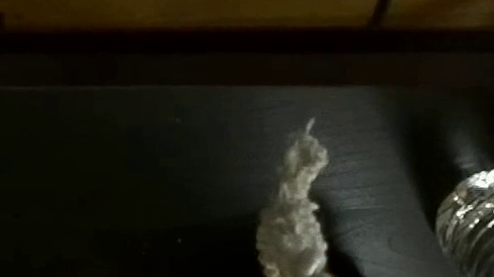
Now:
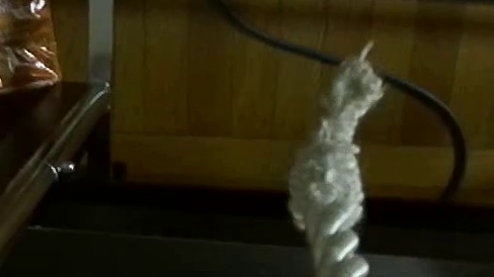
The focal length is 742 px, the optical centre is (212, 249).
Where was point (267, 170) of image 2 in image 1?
[172, 9]
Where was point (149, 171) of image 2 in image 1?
[31, 21]
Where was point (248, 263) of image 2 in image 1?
[157, 111]
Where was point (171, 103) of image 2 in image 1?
out of view
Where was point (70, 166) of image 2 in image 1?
out of view
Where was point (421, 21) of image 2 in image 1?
out of view
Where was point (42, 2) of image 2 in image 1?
out of view
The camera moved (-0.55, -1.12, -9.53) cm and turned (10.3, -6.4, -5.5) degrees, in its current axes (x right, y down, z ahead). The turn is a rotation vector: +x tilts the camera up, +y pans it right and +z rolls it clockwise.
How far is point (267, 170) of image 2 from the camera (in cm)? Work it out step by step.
Same point in image 1: (172, 9)
Lens distortion: small
Corrected for the turn = (172, 9) rotated by (-10.3, 6.4, 5.5) degrees = (271, 151)
Parallax in y = 151 - 170 = -19 px
Pixels from centre = 151 - 249 = -98 px
Depth = (focal length * move down - pixels from centre * move ahead) / parallax = (742 * (-1.12) - (-98) * (-9.53)) / (-19) = (-831.04 - 933.94) / (-19) = -1764.98 / (-19) = 92.9 cm
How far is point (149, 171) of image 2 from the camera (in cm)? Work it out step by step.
Same point in image 1: (31, 21)
Lens distortion: small
Corrected for the turn = (31, 21) rotated by (-10.3, 6.4, 5.5) degrees = (137, 152)
Parallax in y = 152 - 171 = -19 px
Pixels from centre = 152 - 249 = -97 px
Depth = (focal length * move down - pixels from centre * move ahead) / parallax = (742 * (-1.12) - (-97) * (-9.53)) / (-19) = (-831.04 - 924.41) / (-19) = -1755.45 / (-19) = 92.4 cm
